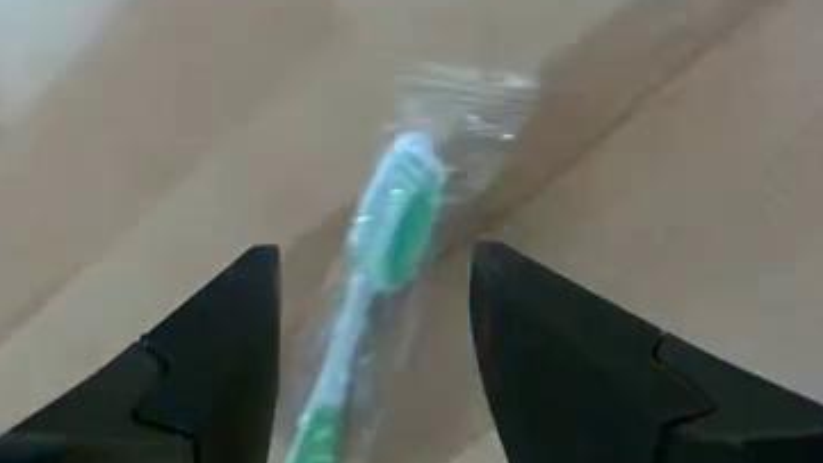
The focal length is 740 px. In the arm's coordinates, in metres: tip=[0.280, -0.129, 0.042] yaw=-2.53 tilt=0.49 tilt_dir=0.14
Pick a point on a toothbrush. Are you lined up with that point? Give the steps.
Toothbrush: pixel (400, 206)
Going straight down, the gripper lands at: (473, 213)
Error right in the image ≈ -0.014 m
Error up in the image ≈ 0.001 m
Image right, in the arm's axes = (cos(yaw), sin(yaw)) = (cos(-2.53), sin(-2.53)) = (-0.819, -0.574)
Image up, in the arm's axes = (-sin(yaw), cos(yaw)) = (0.574, -0.819)
Move = error right × image right + error up × image up = -0.014 × (-0.819, -0.574) + 0.001 × (0.574, -0.819) = (0.012, 0.007) m
New position = tip + move = (0.280, -0.129) + (0.012, 0.007) = (0.292, -0.122) m
Length of the move = √(0.012² + 0.007²) = 0.014 m
Lined up (within 0.02 m)? 0.014 < 0.02, so yes
